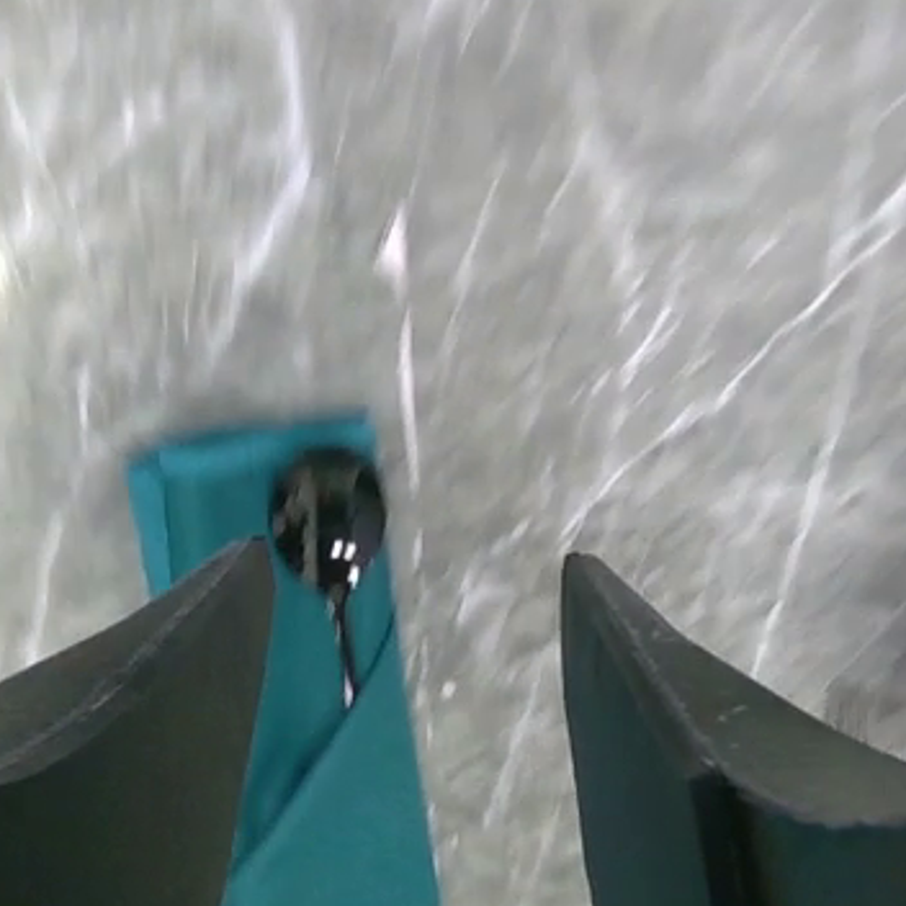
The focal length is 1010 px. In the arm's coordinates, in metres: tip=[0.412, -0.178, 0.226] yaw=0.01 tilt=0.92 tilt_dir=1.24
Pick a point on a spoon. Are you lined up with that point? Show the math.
Spoon: at (330, 516)
Spot straight below the gripper: (203, 489)
Error right in the picture ≈ 0.040 m
Error up in the picture ≈ -0.009 m
Picture right, in the arm's axes = (cos(yaw), sin(yaw)) = (cos(0.01), sin(0.01)) = (1.000, 0.010)
Picture up, in the arm's axes = (-sin(yaw), cos(yaw)) = (-0.010, 1.000)
Move = error right × picture right + error up × picture up = 0.040 × (1.000, 0.010) + (-0.009) × (-0.010, 1.000) = (0.040, -0.009) m
Goal = tip + move = (0.412, -0.178) + (0.040, -0.009) = (0.452, -0.187) m
Length of the move = √(0.040² + (-0.009)²) = 0.041 m
Lined up (within 0.02 m)? 0.041 ≥ 0.02, so no
